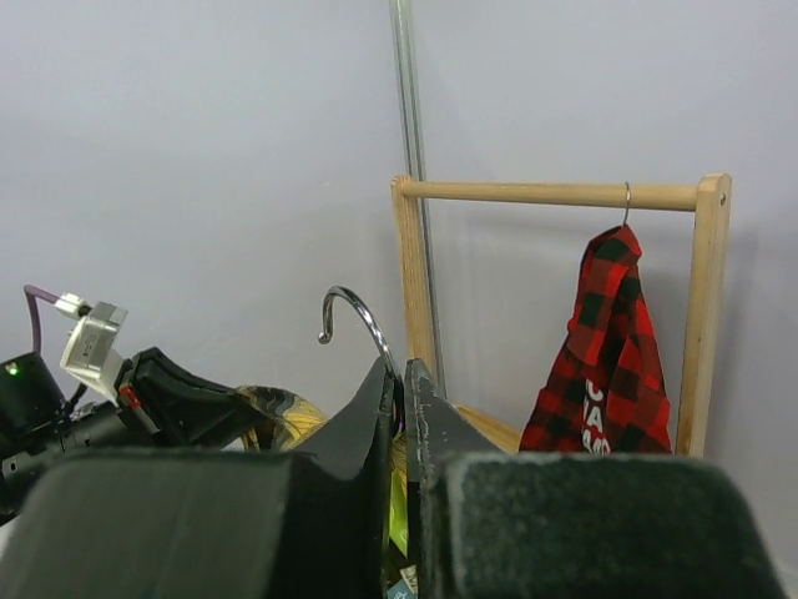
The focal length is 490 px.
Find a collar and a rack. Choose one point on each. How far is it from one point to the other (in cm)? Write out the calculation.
Collar: at (614, 252), depth: about 55.4 cm
Rack: at (707, 199), depth: about 49.2 cm
Difference across the image: about 8.5 cm
Depth difference = 55.4 - 49.2 = 6.2 cm
Distance = sqrt(difference across the image^2 + depth difference^2) = sqrt(8.5^2 + 6.2^2) = 10.5 cm
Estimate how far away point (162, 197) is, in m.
0.779
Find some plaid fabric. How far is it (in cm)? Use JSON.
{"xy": [625, 399], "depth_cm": 51.1}
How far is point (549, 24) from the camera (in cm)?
76.3
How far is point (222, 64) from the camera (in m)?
0.797
